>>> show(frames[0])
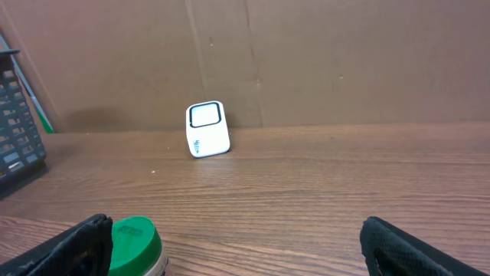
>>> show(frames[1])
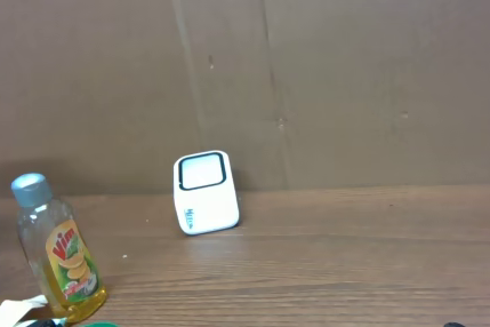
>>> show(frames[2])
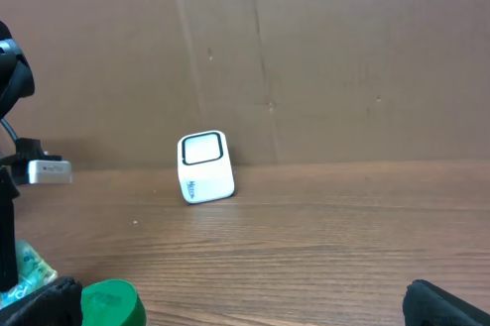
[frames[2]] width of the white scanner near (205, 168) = 9 centimeters
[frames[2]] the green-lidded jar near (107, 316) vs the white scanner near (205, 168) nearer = the green-lidded jar
